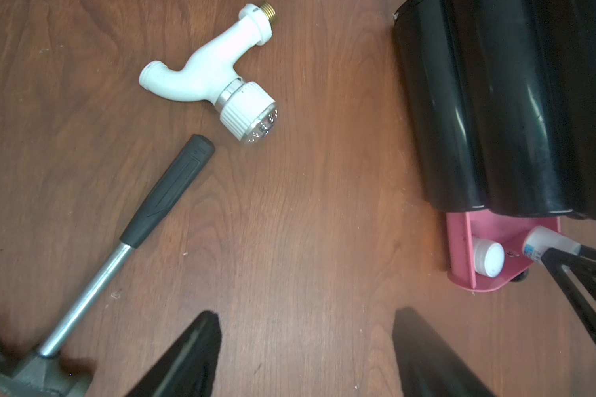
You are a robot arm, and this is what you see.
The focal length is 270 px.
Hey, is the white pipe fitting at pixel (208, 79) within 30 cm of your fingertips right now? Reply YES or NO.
YES
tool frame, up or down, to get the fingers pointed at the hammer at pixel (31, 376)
down
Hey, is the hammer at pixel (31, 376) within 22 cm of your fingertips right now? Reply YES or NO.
YES
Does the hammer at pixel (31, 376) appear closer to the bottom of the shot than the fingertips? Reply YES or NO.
YES
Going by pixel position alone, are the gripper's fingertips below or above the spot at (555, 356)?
above
